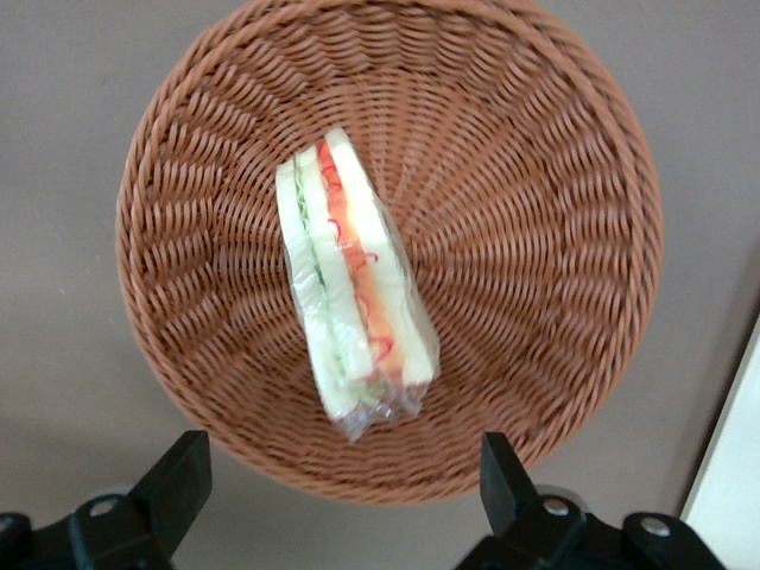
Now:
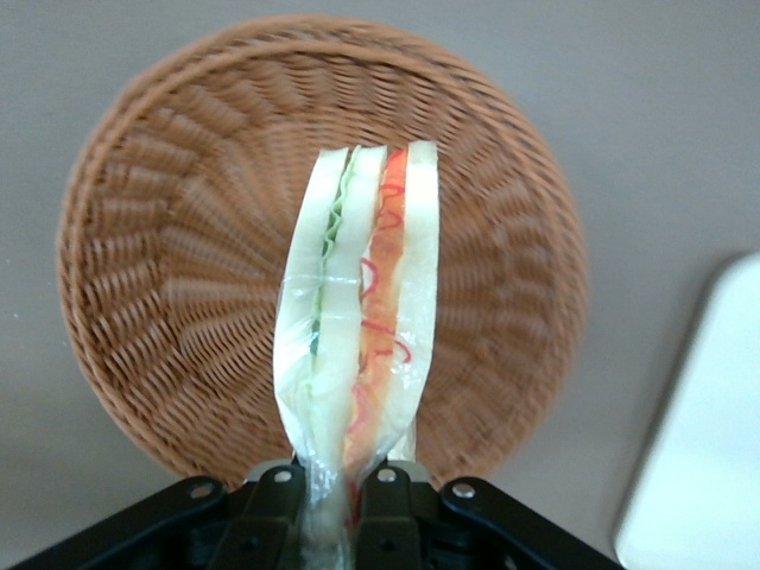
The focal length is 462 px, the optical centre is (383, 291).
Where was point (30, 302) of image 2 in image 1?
[78, 277]
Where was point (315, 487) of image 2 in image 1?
moved
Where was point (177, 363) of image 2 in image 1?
[229, 338]
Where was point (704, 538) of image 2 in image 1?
out of view
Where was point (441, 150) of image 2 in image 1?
[503, 111]
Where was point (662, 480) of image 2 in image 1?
[725, 457]
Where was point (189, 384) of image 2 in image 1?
[240, 359]
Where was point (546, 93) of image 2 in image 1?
[607, 53]
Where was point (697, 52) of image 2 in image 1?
out of view
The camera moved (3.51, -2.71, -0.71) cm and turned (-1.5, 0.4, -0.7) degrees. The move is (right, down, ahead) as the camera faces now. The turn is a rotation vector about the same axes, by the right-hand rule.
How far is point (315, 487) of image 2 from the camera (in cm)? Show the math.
In image 1: it moved, so can't triangulate
Depth by eye ≈ 12.1 cm
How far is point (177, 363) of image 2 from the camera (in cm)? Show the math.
In image 1: (229, 338)
Lens distortion: small
Corrected for the turn = (229, 338) rotated by (1.5, -0.4, 0.7) degrees = (225, 324)
Shift in x = 225 − 177 = 48 px
Pixels from centre = 225 − 383 = -158 px
Depth = (focal length × move right − pixels from centre × move ahead) / shift = (462 × 3.51 − (-158) × (-0.71)) / 48 = (1621.62 − 112.18) / 48 = 1509.44 / 48 = 31.4 cm
